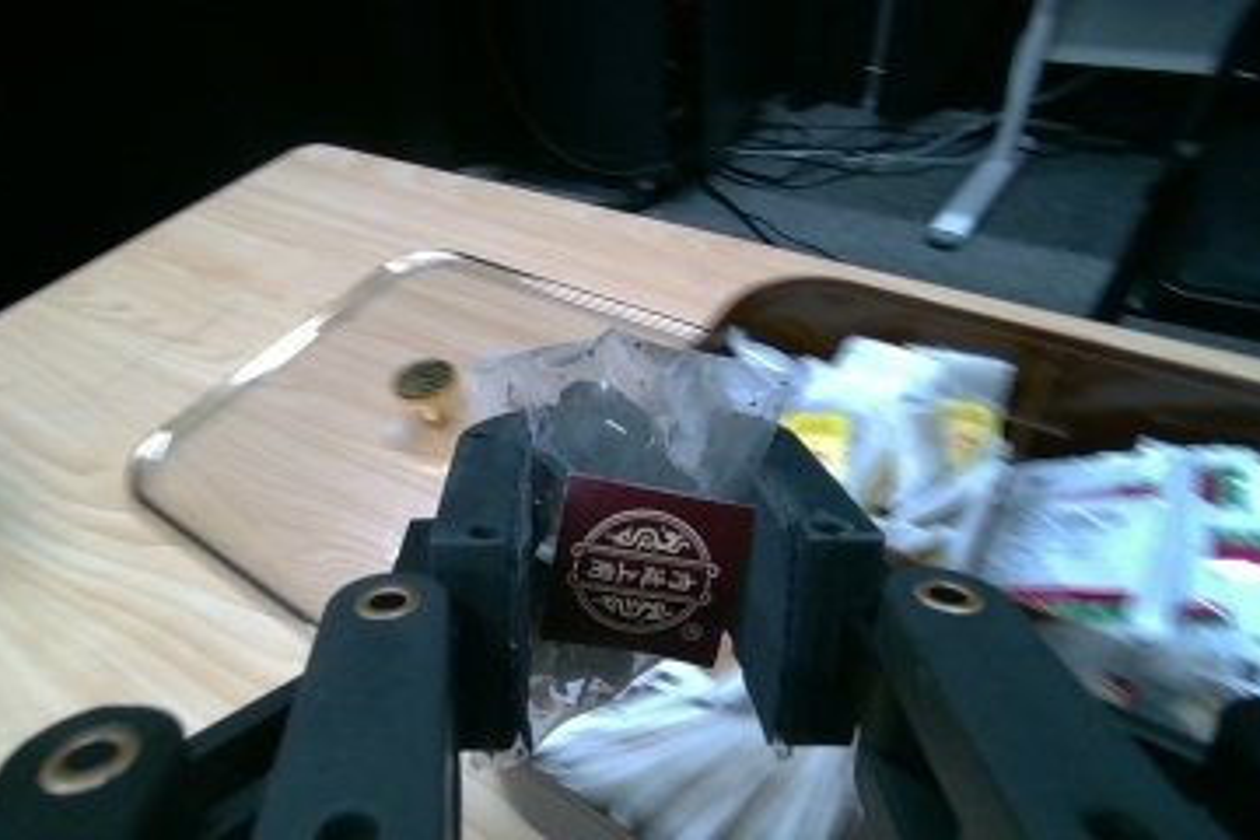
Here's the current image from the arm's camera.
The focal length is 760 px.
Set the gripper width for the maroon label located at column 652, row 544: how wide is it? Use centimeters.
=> 2.1 centimeters.
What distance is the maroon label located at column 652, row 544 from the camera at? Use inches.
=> 3.4 inches.
